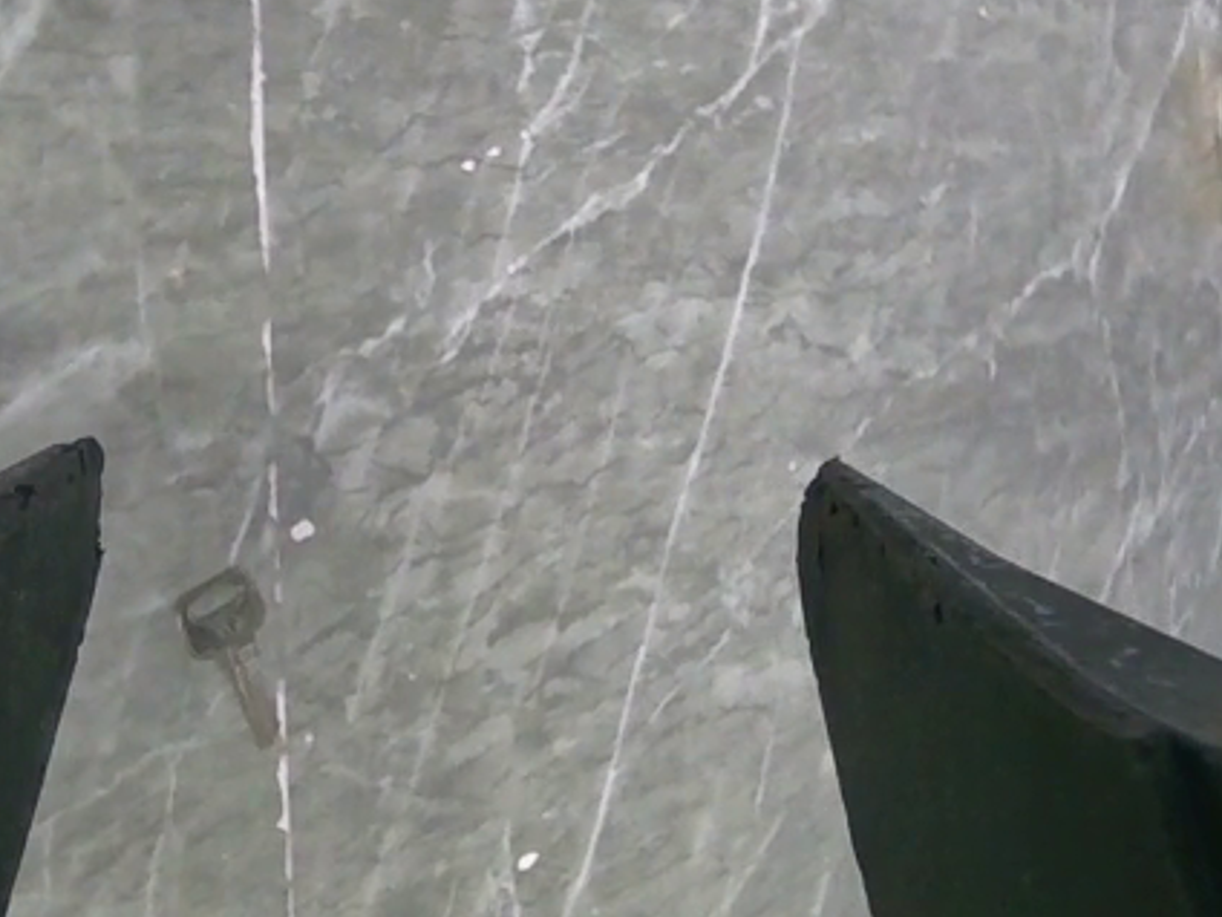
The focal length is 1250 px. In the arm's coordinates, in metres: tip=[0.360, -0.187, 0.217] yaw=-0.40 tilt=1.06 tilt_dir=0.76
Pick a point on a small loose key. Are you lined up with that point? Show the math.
Small loose key: at (223, 621)
Where the gripper would land, going straight down: (14, 419)
Error right in the picture ≈ 0.058 m
Error up in the picture ≈ -0.057 m
Picture right, in the arm's axes = (cos(yaw), sin(yaw)) = (cos(-0.40), sin(-0.40)) = (0.921, -0.389)
Picture up, in the arm's axes = (-sin(yaw), cos(yaw)) = (0.389, 0.921)
Move = error right × picture right + error up × picture up = 0.058 × (0.921, -0.389) + (-0.057) × (0.389, 0.921) = (0.031, -0.075) m
Goal = tip + move = (0.360, -0.187) + (0.031, -0.075) = (0.391, -0.262) m
Length of the move = √(0.031² + (-0.075)²) = 0.081 m
Lined up (within 0.02 m)? 0.081 ≥ 0.02, so no
